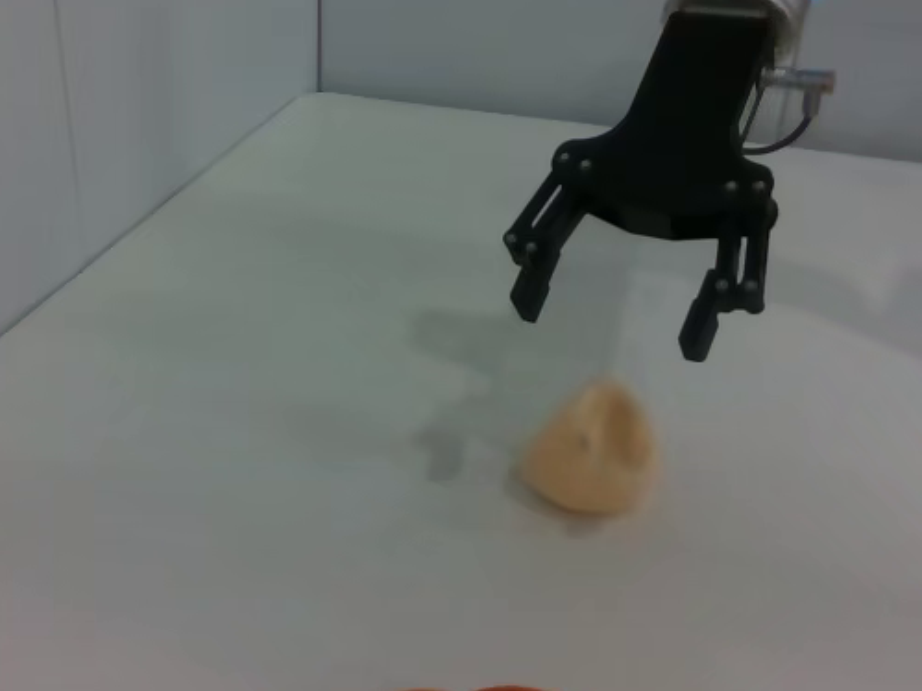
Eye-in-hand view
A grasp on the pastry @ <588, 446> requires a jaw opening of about 5.1 centimetres.
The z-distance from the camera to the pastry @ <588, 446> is 47.9 centimetres.
